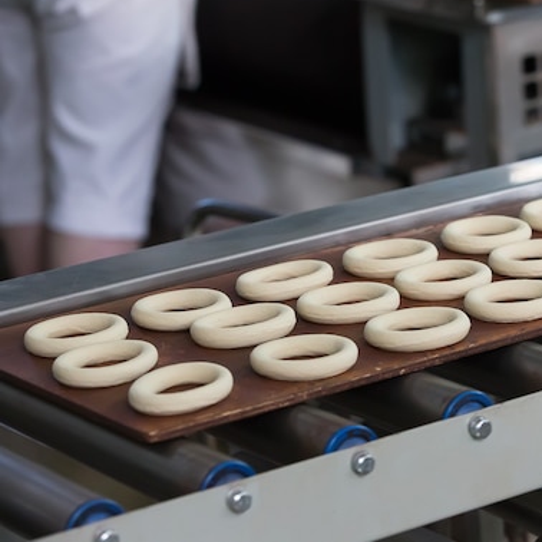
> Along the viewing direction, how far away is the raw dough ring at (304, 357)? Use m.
2.085 m
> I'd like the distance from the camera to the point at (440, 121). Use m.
3.720 m
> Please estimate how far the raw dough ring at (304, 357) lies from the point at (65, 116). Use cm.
171.6 cm
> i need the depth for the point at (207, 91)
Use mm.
4480 mm
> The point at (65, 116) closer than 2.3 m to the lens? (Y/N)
N
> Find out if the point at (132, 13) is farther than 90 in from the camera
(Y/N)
Y
